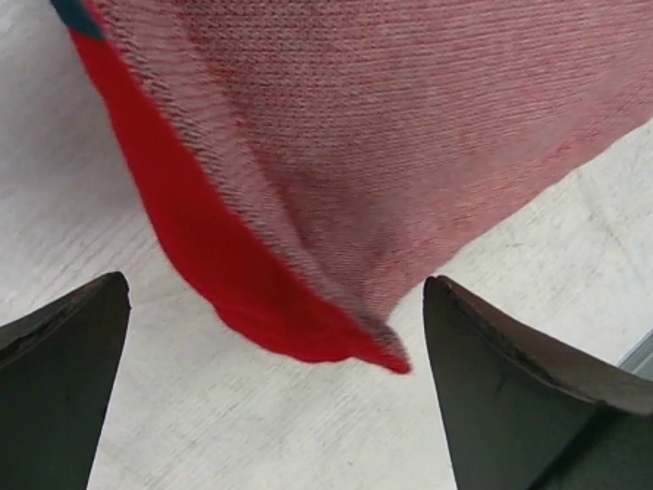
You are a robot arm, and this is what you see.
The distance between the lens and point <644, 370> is 36.1cm.
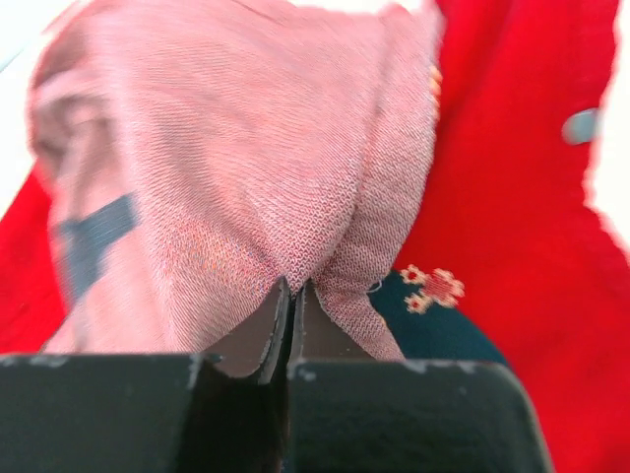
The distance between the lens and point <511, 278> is 18.1cm.
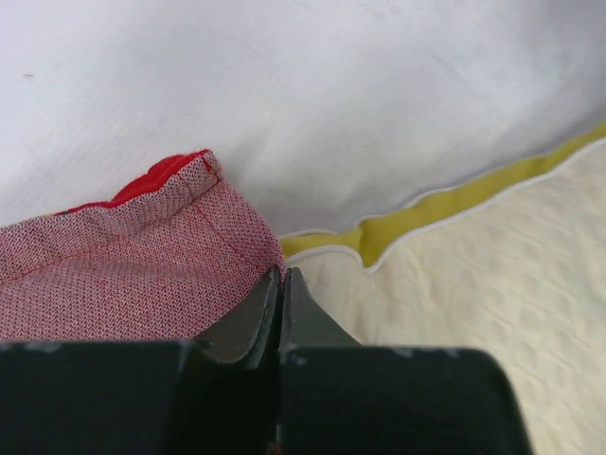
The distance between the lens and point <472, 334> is 20.6cm.
